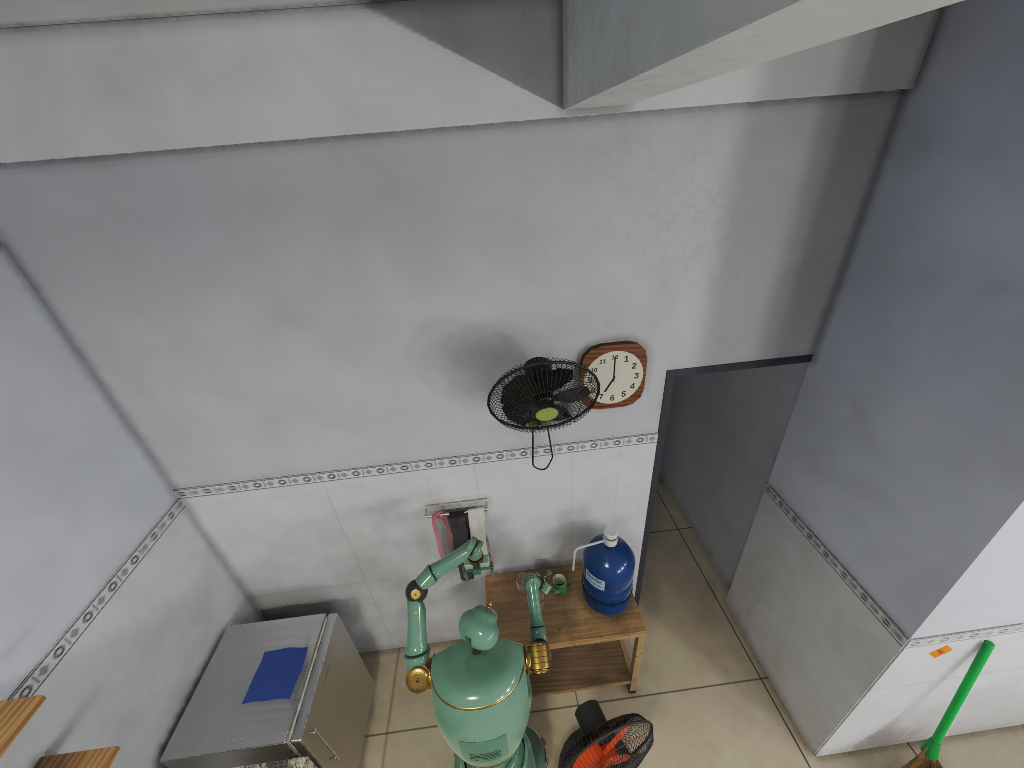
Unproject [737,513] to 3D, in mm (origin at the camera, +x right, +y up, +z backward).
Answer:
(1553, -892, -2728)

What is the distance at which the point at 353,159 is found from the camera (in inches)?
51.12

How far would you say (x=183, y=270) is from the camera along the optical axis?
1.420 meters

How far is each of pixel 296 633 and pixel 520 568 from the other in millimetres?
1244

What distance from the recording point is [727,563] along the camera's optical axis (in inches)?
115.24

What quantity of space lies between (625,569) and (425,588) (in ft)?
3.291

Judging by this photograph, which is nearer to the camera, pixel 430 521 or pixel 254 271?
pixel 254 271

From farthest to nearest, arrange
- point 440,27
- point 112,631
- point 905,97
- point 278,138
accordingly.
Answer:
1. point 112,631
2. point 905,97
3. point 278,138
4. point 440,27

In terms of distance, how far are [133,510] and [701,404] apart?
3.381 m

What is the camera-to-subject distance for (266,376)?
5.430ft

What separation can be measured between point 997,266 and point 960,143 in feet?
1.306

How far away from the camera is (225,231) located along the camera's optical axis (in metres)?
1.370

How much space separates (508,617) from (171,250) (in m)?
2.263

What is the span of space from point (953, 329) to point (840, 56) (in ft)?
3.098

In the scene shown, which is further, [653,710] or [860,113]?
[653,710]

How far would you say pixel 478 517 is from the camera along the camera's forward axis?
81.43 inches

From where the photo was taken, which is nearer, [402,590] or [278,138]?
[278,138]

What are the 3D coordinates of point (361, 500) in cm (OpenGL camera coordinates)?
(-77.6, -60.1, -204.3)

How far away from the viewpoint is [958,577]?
134.5 cm

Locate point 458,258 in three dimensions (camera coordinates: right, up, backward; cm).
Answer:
(-20.1, 47.1, -148.7)

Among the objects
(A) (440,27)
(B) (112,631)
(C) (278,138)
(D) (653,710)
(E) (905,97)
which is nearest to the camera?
(A) (440,27)

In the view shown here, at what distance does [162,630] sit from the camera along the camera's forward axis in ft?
5.761

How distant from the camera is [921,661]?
163.9 centimetres
